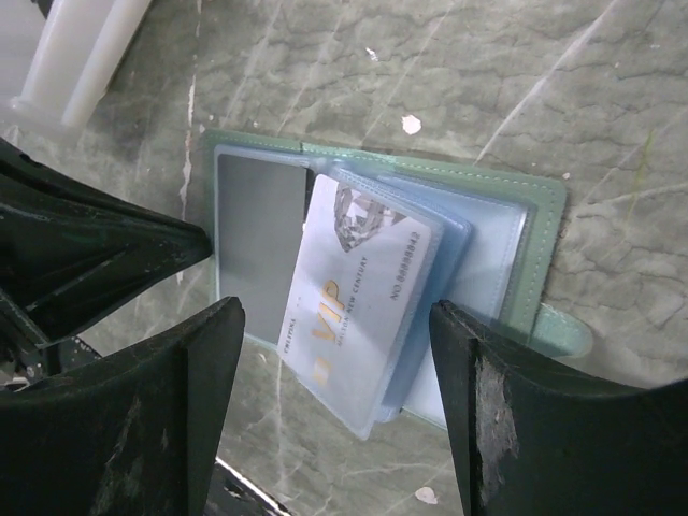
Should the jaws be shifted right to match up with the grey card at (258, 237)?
No.
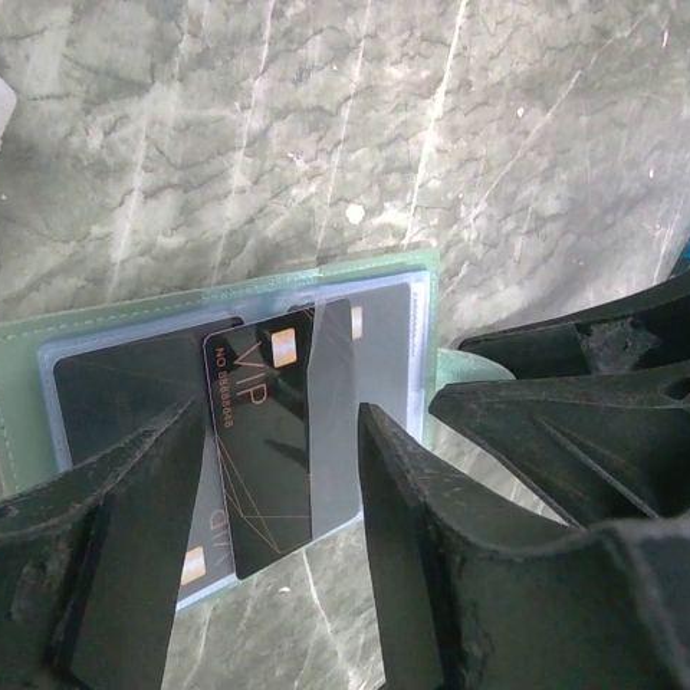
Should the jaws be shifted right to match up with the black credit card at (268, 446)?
No.
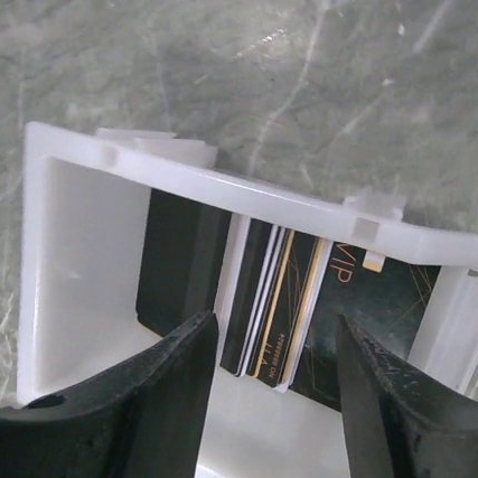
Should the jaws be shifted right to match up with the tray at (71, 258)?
No.
